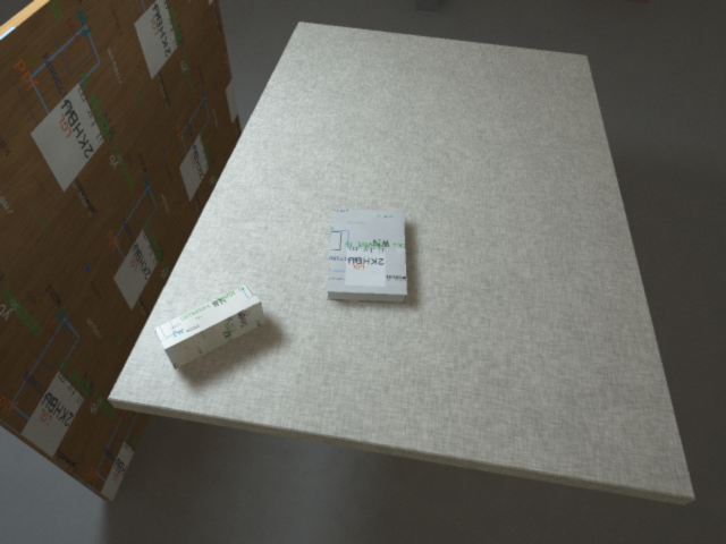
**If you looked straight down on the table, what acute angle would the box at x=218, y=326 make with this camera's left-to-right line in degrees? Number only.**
35

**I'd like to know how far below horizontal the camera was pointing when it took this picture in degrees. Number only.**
52

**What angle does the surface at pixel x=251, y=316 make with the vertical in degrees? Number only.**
0

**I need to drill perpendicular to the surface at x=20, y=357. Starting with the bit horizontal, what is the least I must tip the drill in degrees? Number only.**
0

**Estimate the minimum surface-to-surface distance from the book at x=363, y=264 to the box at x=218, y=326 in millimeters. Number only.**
97

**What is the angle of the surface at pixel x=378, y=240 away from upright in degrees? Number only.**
90

